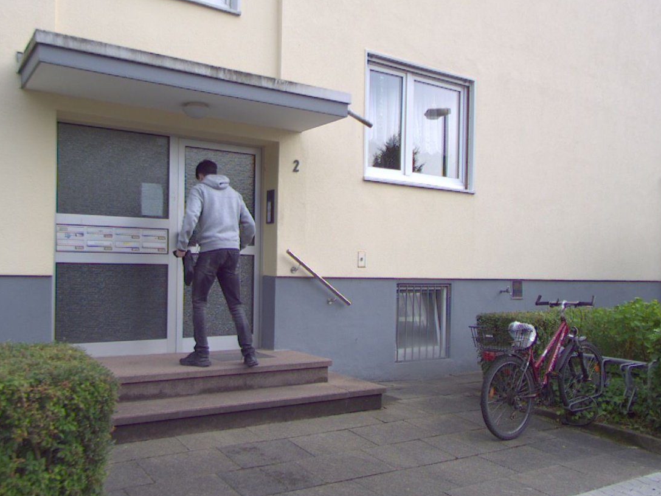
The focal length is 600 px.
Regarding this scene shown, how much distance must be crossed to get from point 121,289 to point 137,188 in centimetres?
93

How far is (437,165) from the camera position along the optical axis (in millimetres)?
7933

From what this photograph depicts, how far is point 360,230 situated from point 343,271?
490 mm

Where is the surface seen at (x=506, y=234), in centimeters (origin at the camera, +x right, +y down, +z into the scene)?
(232, -17, 831)

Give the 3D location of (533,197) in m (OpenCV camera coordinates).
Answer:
(2.77, -0.66, 8.67)

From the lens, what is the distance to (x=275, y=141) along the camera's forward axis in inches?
242

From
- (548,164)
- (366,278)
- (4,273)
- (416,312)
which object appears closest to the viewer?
(4,273)

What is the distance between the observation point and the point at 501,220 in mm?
8298

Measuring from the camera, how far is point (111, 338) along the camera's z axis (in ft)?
17.6

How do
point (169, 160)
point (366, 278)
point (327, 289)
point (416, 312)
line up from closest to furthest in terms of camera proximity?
point (169, 160), point (327, 289), point (366, 278), point (416, 312)

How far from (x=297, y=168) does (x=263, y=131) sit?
515mm

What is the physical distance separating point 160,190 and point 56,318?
1.52 metres

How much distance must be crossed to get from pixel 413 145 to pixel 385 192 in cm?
112

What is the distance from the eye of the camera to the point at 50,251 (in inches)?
196

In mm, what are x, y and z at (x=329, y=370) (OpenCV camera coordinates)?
(-18, 1213, 6142)

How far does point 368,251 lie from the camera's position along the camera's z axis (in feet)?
22.5

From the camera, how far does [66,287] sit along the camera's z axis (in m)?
5.02

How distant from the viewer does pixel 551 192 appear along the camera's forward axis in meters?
8.94

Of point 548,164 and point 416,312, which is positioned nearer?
point 416,312

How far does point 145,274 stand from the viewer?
18.2 ft

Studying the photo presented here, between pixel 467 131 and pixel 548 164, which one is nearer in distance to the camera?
pixel 467 131

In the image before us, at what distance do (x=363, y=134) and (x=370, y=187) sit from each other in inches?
28.3
